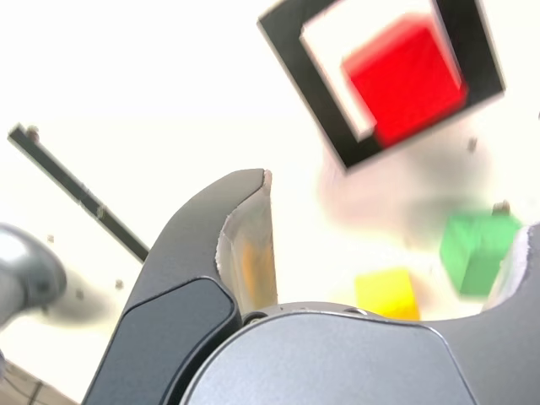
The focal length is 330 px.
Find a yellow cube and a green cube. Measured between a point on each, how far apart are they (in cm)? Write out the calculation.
Yellow cube: at (386, 291), depth ≈ 24.5 cm
Green cube: at (475, 251), depth ≈ 19.1 cm
Gap in the image plane ≈ 5.0 cm
Depth gap = 24.5 − 19.1 = 5.4 cm
Straight-line distance = √(gap in the image plane² + depth gap²) = √(5.0² + 5.4²) = 7.4 cm
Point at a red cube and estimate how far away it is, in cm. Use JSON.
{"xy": [407, 78], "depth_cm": 14.5}
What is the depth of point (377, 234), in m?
0.24
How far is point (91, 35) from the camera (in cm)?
18.9
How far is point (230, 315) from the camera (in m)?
0.07
